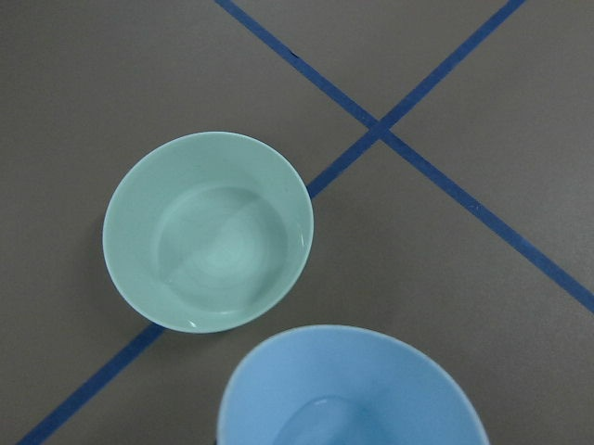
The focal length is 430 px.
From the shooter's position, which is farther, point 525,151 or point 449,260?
point 525,151

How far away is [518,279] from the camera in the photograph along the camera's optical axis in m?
0.275

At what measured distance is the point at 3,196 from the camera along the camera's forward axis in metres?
0.306

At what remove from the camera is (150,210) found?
0.279 meters

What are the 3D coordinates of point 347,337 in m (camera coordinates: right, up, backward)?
(0.021, -0.050, -0.183)

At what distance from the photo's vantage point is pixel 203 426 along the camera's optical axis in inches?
9.83

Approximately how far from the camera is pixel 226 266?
0.280 m

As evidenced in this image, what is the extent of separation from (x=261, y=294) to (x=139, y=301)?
7.3 centimetres

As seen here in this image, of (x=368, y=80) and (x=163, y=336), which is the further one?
(x=368, y=80)

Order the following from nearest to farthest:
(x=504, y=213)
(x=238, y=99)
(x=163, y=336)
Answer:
(x=163, y=336) → (x=504, y=213) → (x=238, y=99)

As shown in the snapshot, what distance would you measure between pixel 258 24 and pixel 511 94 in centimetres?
20.9

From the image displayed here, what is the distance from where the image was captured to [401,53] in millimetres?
341

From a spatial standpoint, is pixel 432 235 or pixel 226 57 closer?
pixel 432 235

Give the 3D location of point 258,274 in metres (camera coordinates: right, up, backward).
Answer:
(-0.025, -0.035, -0.277)

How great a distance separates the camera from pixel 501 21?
13.79 inches

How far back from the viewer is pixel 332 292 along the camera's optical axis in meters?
0.275

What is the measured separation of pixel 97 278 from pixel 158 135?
0.112 meters

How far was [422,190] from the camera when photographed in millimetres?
299

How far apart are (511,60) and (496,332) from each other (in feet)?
0.698

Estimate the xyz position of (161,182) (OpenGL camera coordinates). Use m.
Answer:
(-0.088, 0.025, -0.278)

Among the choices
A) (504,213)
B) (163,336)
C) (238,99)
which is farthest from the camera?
(238,99)

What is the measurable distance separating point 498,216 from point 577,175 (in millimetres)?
67

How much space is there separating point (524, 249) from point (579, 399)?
0.093 meters
